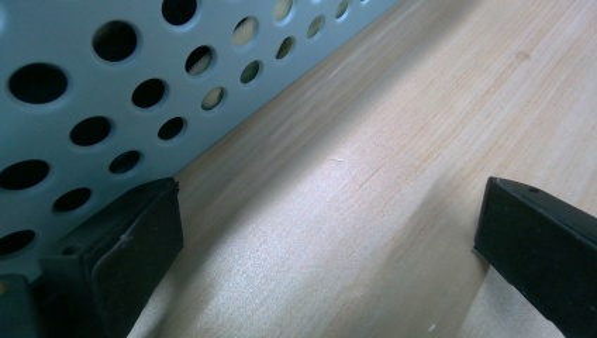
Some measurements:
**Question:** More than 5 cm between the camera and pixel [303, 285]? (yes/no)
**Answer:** yes

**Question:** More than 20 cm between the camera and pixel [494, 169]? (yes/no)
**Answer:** no

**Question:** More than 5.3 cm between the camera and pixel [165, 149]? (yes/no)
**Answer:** yes

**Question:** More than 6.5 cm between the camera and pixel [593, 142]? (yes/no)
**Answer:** yes

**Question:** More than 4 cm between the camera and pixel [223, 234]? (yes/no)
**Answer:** yes

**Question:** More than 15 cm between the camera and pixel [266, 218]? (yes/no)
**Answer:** no

